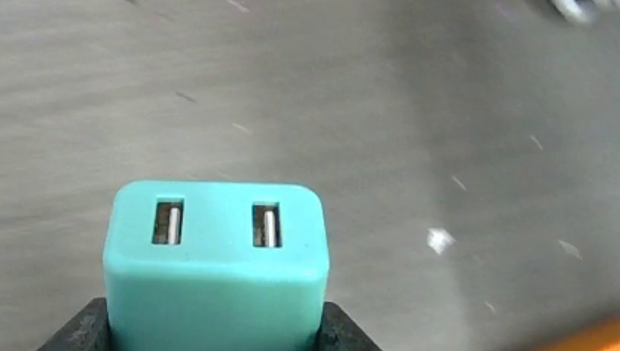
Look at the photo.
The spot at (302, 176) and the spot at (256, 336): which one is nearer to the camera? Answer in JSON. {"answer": "spot at (256, 336)"}
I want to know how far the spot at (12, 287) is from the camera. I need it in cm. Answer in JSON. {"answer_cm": 22.4}
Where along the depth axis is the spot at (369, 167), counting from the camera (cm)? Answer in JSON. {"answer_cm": 28.1}
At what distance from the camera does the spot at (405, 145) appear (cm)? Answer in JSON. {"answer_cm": 28.9}
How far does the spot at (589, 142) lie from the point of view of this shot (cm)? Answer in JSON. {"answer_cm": 32.0}
